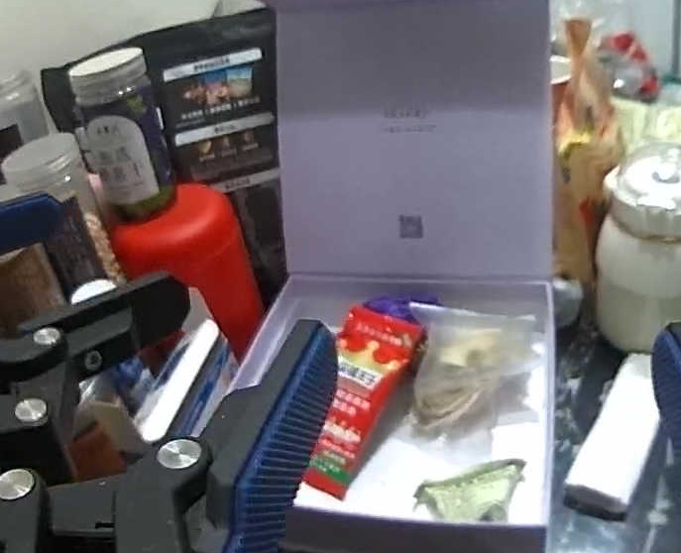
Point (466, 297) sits 49 centimetres from the camera.
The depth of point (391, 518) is 33 centimetres.
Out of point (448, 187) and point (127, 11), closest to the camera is point (448, 187).
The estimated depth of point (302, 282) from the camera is 53 centimetres.
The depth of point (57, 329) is 14 centimetres.
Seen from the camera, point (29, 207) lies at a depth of 21 centimetres.
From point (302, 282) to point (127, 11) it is 33 centimetres.
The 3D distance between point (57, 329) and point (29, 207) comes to 10 centimetres.
